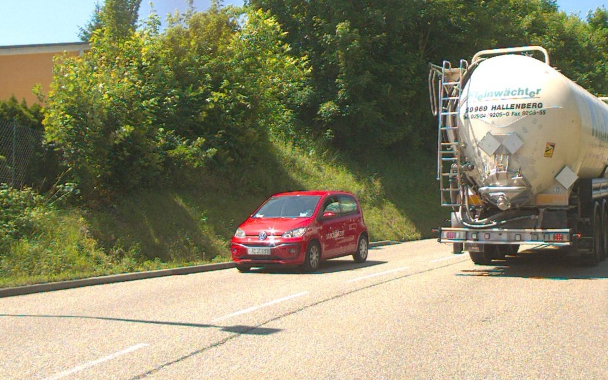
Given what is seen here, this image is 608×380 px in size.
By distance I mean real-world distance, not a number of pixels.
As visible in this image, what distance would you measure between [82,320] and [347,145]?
21.9 meters

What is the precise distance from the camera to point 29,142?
17395 millimetres

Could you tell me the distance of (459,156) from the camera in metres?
15.3

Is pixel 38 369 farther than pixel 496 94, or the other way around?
pixel 496 94

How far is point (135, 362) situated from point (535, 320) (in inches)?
187

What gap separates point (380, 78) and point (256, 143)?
1063 centimetres

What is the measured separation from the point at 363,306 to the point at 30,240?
266 inches

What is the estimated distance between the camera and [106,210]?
18431mm

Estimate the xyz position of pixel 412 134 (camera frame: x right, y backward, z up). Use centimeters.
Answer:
(443, -3574, 216)

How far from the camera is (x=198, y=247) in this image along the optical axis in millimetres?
19260

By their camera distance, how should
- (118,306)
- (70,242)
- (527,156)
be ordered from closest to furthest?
(118,306)
(527,156)
(70,242)

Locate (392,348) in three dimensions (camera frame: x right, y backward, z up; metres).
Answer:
(0.89, -8.80, -1.51)

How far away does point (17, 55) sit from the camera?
27.9m

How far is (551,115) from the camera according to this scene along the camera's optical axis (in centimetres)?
1466

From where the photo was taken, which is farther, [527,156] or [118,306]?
[527,156]

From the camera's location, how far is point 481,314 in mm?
11043

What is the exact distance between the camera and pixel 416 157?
37152 mm

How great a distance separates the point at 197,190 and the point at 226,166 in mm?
1690

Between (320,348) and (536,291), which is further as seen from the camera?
(536,291)

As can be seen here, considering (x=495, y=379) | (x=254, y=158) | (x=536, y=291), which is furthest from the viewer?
(x=254, y=158)

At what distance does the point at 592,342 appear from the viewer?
8895mm

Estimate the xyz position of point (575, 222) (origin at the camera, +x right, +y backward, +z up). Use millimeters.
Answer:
(4659, -14947, -531)

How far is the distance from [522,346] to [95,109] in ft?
36.7
